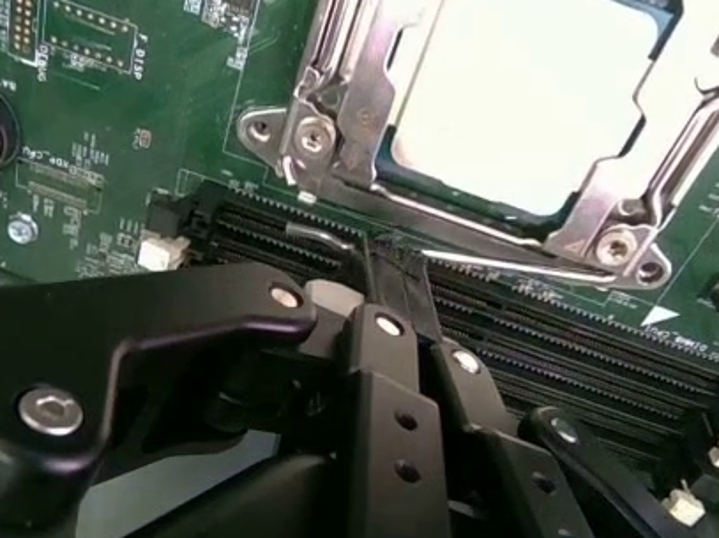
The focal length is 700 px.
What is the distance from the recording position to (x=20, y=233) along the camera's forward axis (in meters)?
0.18

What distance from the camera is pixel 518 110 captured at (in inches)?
5.53

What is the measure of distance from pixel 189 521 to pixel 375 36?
9.9 cm

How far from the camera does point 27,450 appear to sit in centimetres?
6.5

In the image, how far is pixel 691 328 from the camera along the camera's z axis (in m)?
0.17

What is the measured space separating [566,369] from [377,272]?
0.06 m

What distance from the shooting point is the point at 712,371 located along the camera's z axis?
0.558 ft

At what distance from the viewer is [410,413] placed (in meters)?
0.10

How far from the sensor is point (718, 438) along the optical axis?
0.553ft

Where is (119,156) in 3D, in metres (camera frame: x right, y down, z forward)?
(-0.056, -0.026, 0.164)

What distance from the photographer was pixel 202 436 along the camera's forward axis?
0.11 meters

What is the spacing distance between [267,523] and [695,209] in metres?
0.12

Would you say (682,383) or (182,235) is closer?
(182,235)

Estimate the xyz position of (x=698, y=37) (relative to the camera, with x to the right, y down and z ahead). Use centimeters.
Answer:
(6.1, -4.2, 13.2)

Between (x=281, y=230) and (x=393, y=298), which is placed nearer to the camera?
(x=393, y=298)

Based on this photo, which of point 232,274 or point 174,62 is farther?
point 174,62

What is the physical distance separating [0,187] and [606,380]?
0.16 m
